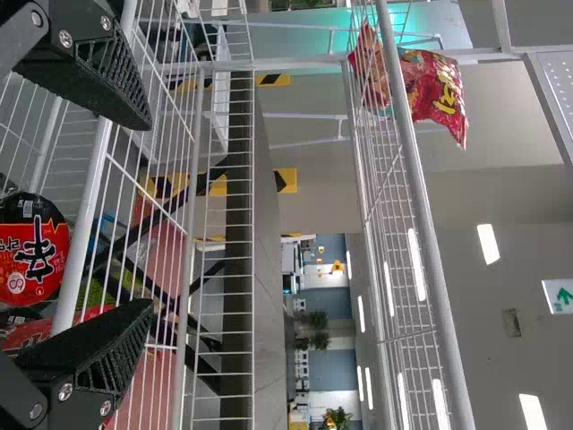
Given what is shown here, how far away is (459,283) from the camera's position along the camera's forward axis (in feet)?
7.727

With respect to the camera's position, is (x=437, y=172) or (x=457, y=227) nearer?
(x=437, y=172)

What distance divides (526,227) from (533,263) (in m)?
0.239

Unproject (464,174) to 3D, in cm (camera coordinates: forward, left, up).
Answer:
(168.7, -83.4, 18.6)

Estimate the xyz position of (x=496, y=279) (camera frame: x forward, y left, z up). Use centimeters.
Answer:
(232.1, -136.4, -44.6)

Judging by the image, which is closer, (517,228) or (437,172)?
(437,172)

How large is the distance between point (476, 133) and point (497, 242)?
998 millimetres

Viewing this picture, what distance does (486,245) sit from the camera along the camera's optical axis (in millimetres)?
2381

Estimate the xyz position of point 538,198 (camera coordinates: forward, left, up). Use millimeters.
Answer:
(1950, -1383, 81)

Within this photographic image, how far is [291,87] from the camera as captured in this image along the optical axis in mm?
1942

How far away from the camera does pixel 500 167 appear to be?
165.2 centimetres

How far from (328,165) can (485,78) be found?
996mm

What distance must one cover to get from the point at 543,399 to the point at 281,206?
1905 millimetres

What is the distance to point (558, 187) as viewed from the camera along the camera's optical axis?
1830mm

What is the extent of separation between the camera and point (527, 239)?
2319mm

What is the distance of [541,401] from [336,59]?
2413 mm

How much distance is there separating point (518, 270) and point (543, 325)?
0.357 meters

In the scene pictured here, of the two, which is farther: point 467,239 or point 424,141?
point 467,239

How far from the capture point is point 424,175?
1.686 meters

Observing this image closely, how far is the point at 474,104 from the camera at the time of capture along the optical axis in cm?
180.2

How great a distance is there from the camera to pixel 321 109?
6.104ft
